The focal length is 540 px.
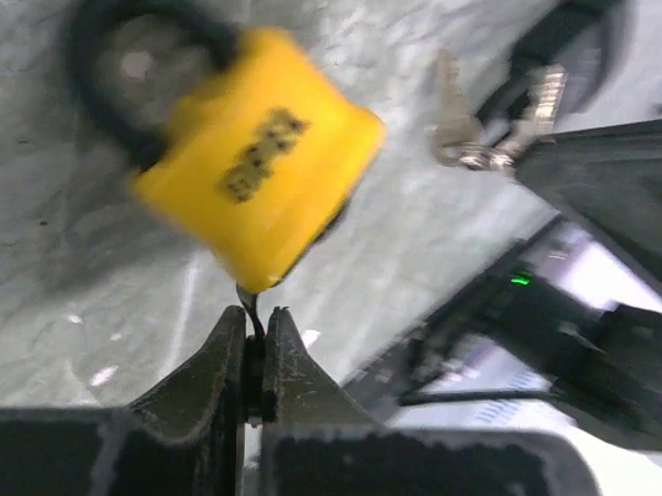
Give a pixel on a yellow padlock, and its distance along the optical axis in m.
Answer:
(256, 191), 0.111 m

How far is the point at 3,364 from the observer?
0.417ft

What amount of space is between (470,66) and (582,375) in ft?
0.78

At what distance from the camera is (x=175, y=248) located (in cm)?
15.0

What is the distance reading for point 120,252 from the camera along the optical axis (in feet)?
0.45

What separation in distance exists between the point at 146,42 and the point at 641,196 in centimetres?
14.6

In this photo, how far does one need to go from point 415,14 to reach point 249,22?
6.8cm

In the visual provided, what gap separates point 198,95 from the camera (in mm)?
109

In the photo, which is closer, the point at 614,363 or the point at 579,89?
the point at 579,89

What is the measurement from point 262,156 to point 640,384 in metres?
0.32

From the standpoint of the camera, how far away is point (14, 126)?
99 mm

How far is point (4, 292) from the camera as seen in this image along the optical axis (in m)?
0.12

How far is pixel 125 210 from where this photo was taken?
130 mm

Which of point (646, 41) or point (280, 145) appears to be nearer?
point (280, 145)

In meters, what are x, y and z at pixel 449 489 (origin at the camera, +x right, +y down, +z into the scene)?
(0.007, 0.015, 0.033)

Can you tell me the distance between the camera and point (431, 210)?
268 millimetres

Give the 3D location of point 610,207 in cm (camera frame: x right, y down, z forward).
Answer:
(8.6, -1.3, 17.2)

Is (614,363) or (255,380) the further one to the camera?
(614,363)
